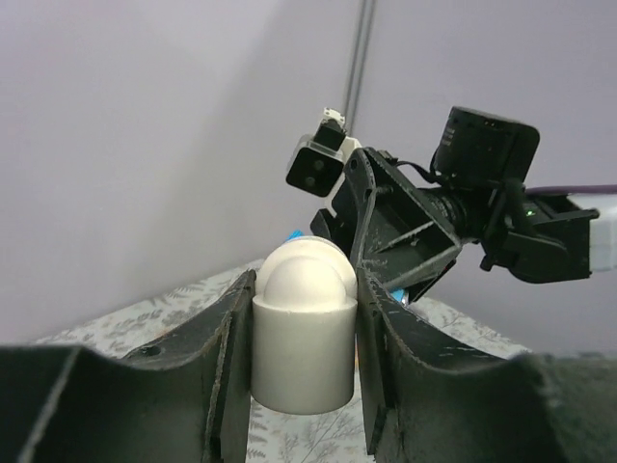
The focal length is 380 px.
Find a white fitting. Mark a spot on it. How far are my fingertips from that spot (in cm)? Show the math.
Where the fingertips would meet: at (309, 282), depth ≈ 14.9 cm
White fitting: at (305, 304), depth ≈ 11.6 cm
Ahead = object depth − fingertip depth = 11.6 − 14.9 = -3.3 cm
Right of the fingertips ≈ -0.1 cm
Down from the fingertips ≈ 0.2 cm
Straight-line distance = √(ahead² + right² + down²) = √((-3.3)² + (-0.1)² + 0.2²) = 3.3 cm
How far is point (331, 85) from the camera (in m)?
0.871
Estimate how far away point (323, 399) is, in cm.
11.4
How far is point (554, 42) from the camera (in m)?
0.648
